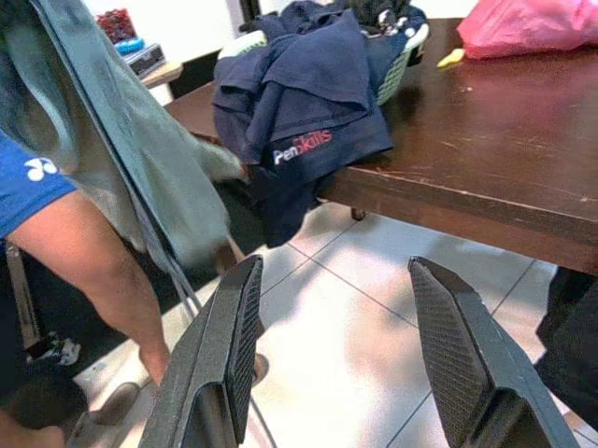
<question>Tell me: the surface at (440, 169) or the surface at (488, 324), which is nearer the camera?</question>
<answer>surface at (488, 324)</answer>
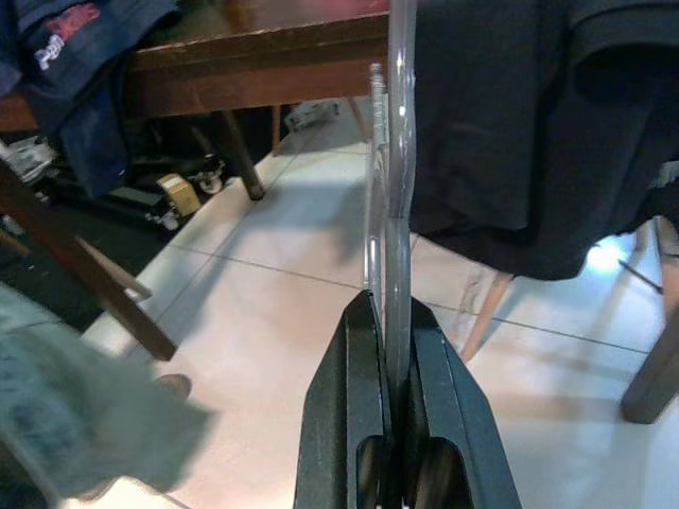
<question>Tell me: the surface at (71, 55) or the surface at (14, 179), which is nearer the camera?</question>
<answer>surface at (71, 55)</answer>
